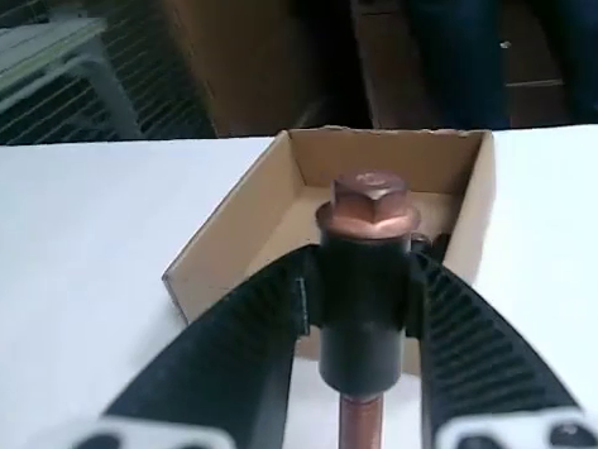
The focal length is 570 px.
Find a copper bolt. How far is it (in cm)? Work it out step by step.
Location: (360, 416)
Endpoints: (339, 439), (379, 439)
Size in pixels = 379 - 339 = 40 px
True size ≈ 1.1 cm
Distance from the camera = focal length × true size / size in pixels = 570 × 1.1 / 40 = 15.7 cm
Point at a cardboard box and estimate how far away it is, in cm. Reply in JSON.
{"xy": [262, 220], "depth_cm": 38.8}
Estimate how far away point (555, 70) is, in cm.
116.4
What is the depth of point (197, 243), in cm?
32.6
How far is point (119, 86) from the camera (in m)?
1.231
